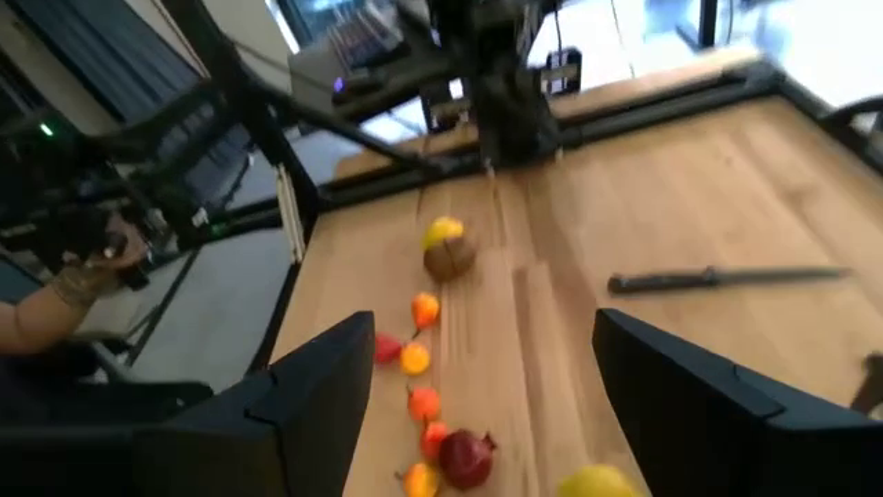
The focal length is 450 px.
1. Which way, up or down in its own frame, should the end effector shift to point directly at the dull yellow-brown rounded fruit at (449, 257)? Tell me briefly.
It's down in the gripper's frame.
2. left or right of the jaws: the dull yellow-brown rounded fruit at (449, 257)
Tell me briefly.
The dull yellow-brown rounded fruit at (449, 257)? left.
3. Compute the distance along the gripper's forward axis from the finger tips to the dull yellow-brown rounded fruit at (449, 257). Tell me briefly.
Approx. 0.410 m.
